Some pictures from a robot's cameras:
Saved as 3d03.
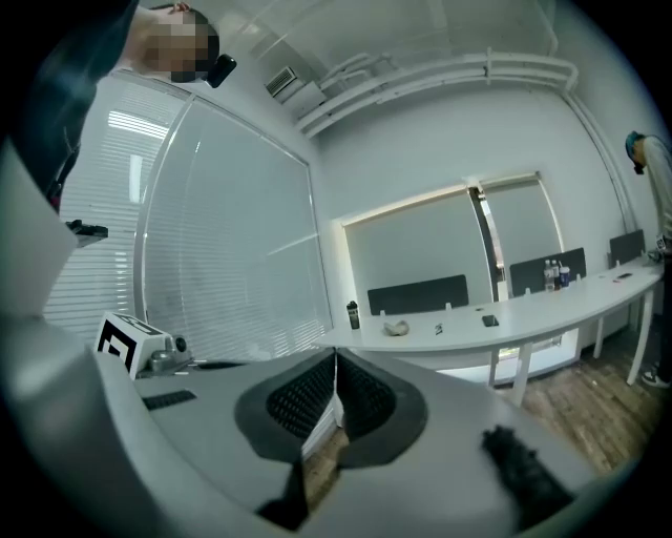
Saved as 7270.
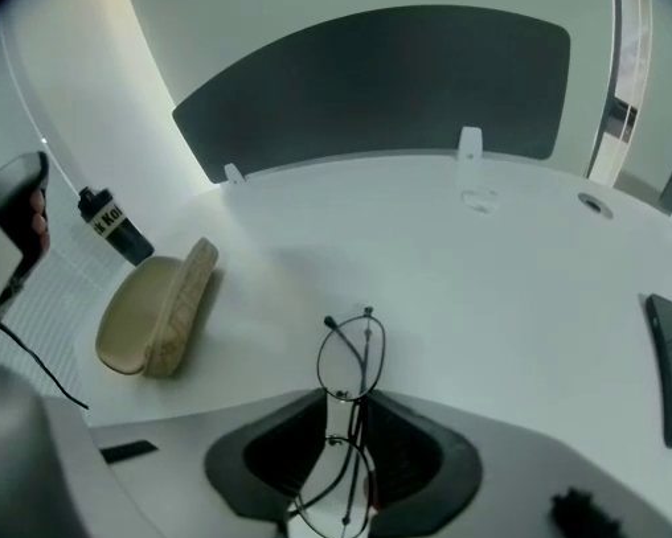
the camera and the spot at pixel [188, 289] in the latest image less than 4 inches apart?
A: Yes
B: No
B: No
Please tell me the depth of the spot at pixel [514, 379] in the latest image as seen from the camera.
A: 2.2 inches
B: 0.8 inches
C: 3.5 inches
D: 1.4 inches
C: 3.5 inches
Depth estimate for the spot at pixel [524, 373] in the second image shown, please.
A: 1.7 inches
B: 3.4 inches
B: 3.4 inches
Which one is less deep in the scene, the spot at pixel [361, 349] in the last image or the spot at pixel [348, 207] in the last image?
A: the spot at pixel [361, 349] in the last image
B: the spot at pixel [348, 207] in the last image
A: the spot at pixel [361, 349] in the last image
